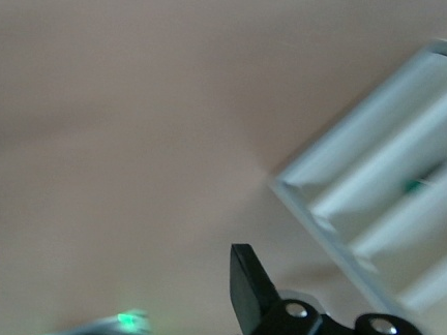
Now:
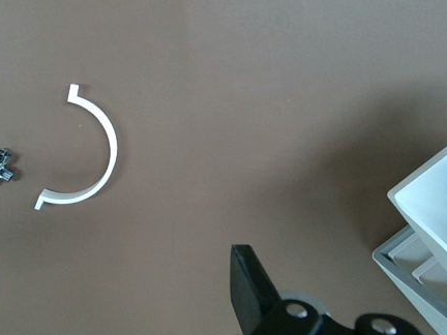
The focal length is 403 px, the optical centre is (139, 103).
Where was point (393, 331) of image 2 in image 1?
on the gripper
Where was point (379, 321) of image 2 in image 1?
on the gripper
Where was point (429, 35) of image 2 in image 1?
out of view
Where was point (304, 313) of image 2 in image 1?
on the gripper
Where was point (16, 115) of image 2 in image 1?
out of view
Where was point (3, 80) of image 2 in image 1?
out of view
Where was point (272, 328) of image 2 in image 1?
on the gripper
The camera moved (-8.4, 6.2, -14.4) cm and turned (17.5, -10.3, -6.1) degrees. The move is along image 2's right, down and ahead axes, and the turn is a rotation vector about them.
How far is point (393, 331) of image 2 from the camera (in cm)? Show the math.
Match in image 1: it moves with the camera, so can't triangulate
Depth ≈ 9.2 cm
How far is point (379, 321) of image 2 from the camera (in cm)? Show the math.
Match in image 1: it moves with the camera, so can't triangulate
Depth ≈ 9.7 cm
